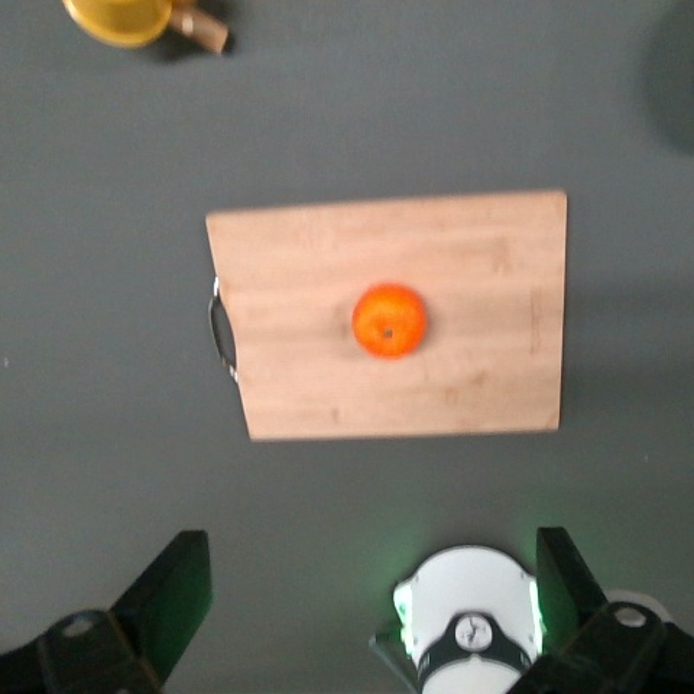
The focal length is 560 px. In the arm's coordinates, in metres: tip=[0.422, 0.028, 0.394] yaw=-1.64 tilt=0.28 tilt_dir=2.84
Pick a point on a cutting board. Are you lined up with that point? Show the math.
Cutting board: pixel (482, 256)
Going straight down, the gripper lands at: (425, 273)
Gap right in the picture ≈ 0.053 m
Gap up in the picture ≈ 0.016 m
Picture right, in the arm's axes = (cos(yaw), sin(yaw)) = (cos(-1.64), sin(-1.64)) = (-0.069, -0.998)
Picture up, in the arm's axes = (-sin(yaw), cos(yaw)) = (0.998, -0.069)
Move = gap right · picture right + gap up · picture up = 0.053 · (-0.069, -0.998) + 0.016 · (0.998, -0.069) = (0.012, -0.054) m
New position = tip + move = (0.422, 0.028) + (0.012, -0.054) = (0.434, -0.026) m
Length of the move = √(0.012² + (-0.054)²) = 0.055 m
Lined up (within 0.02 m)? 0.055 ≥ 0.02, so no
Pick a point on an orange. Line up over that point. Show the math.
Orange: pixel (388, 317)
Going straight down, the gripper lands at: (425, 273)
Gap right in the picture ≈ -0.030 m
Gap up in the picture ≈ -0.027 m
Picture right, in the arm's axes = (cos(yaw), sin(yaw)) = (cos(-1.64), sin(-1.64)) = (-0.069, -0.998)
Picture up, in the arm's axes = (-sin(yaw), cos(yaw)) = (0.998, -0.069)
Move = gap right · picture right + gap up · picture up = -0.030 · (-0.069, -0.998) + (-0.027) · (0.998, -0.069) = (-0.025, 0.032) m
New position = tip + move = (0.422, 0.028) + (-0.025, 0.032) = (0.397, 0.060) m
Length of the move = √((-0.025)² + 0.032²) = 0.041 m
Lined up before moving (within 0.02 m)? 0.041 ≥ 0.02, so no
